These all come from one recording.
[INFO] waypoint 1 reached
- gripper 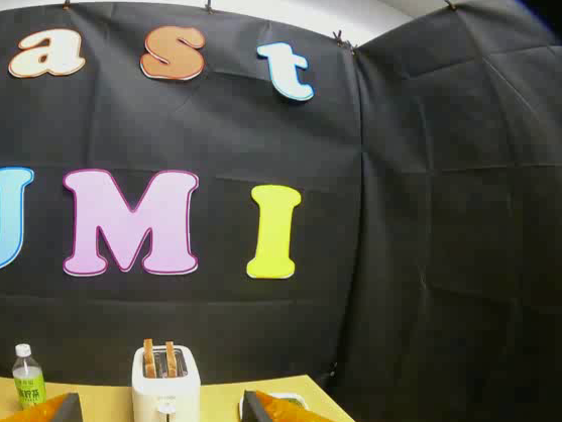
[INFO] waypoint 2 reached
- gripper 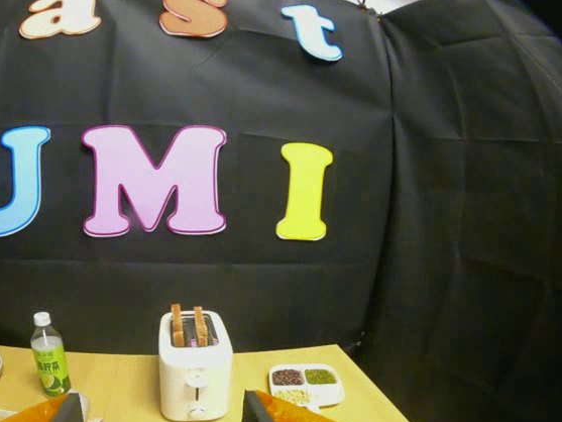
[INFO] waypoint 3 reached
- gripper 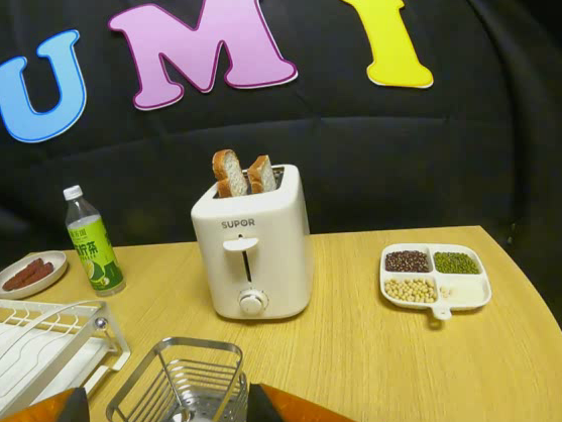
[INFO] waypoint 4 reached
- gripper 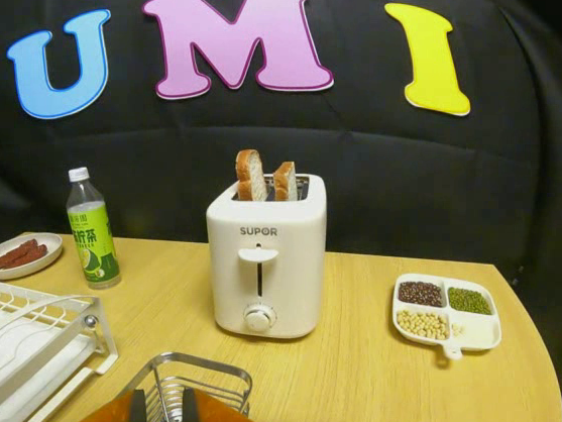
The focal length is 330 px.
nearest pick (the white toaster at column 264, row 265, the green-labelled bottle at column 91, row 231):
white toaster
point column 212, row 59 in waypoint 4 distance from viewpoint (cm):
56.6
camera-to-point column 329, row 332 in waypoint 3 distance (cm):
34.0
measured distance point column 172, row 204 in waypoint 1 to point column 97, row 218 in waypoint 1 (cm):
19.1
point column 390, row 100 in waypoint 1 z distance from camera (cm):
108.1
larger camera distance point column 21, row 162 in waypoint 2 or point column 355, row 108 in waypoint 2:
point column 355, row 108 in waypoint 2
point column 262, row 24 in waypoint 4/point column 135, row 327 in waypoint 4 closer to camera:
point column 135, row 327 in waypoint 4
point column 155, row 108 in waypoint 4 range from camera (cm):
60.0
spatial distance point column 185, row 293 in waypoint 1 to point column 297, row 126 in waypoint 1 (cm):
66.5
